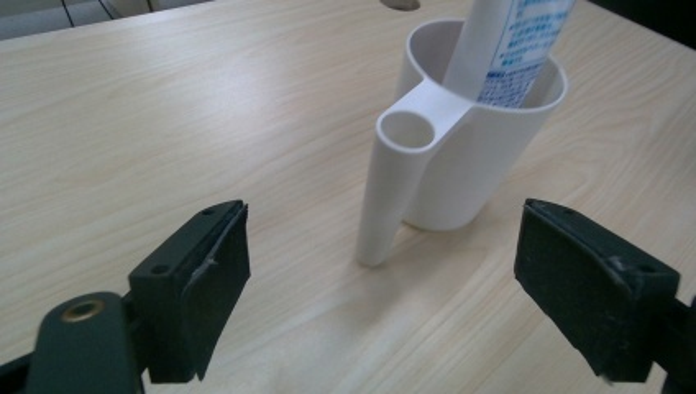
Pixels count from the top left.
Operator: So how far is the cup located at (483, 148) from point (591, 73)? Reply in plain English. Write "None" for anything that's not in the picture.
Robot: The cup located at (483, 148) and point (591, 73) are 11.8 inches apart.
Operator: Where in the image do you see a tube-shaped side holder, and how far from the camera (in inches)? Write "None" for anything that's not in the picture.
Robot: (393, 187), 5.4 inches
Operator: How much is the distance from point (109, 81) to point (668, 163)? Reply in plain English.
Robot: distance from point (109, 81) to point (668, 163) is roughly 17.7 inches
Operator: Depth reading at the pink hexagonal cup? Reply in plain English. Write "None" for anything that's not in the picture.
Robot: None
